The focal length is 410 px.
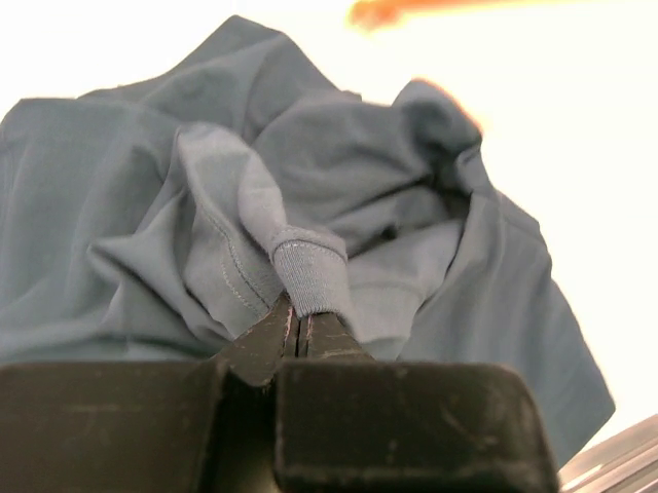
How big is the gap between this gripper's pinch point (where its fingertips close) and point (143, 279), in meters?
0.122

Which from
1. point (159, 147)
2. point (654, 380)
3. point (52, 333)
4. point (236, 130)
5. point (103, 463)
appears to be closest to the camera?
point (103, 463)

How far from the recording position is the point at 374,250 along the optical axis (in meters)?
0.268

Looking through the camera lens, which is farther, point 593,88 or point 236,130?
point 593,88

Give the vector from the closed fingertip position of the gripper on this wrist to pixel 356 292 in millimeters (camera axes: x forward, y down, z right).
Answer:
(91, 8, 26)

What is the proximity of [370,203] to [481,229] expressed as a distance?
75 mm

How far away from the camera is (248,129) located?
0.279 meters

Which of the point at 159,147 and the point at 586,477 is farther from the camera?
the point at 586,477

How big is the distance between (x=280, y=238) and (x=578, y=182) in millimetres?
339

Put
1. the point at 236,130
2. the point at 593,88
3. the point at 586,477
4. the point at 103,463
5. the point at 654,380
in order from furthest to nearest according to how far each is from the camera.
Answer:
the point at 593,88 > the point at 654,380 > the point at 586,477 > the point at 236,130 > the point at 103,463

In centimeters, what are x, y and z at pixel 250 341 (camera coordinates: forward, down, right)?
(9.2, 2.1, -1.6)

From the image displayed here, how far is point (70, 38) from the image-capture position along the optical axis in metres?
0.296

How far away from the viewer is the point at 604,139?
1.231 feet

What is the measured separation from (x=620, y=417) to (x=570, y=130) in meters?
0.251

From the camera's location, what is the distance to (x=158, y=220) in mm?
233

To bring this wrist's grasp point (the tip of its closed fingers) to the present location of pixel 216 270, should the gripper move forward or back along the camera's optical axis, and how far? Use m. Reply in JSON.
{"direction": "forward", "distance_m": 0.042}

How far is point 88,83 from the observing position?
0.292m

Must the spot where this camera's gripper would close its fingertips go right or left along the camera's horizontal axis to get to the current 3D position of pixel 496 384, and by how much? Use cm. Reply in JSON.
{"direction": "right", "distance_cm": 2.0}

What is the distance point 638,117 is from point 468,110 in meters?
0.184

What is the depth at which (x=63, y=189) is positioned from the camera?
0.241m

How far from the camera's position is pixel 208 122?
0.270 meters

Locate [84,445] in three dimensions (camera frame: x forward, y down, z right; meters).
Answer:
(0.030, 0.015, -0.018)

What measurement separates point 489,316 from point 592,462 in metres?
0.159

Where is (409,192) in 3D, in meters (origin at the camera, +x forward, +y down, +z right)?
(0.280, -0.040, 0.061)

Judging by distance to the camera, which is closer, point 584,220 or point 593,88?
point 584,220

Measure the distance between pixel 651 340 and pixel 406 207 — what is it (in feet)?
0.843

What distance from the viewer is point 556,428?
0.288 meters
